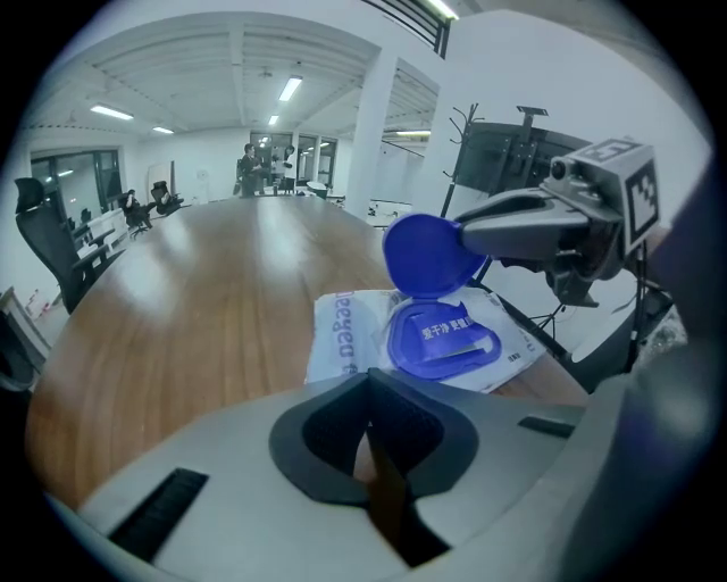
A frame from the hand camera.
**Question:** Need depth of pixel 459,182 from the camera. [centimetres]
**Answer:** 143.4 centimetres

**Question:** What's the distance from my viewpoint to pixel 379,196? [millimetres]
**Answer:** 2512 millimetres

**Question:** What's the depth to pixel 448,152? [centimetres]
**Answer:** 162.4 centimetres

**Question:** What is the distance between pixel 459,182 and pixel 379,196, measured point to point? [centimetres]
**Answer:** 135.5 centimetres

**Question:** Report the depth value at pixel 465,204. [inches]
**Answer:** 65.4 inches

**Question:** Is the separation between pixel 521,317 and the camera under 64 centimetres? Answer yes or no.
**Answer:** no

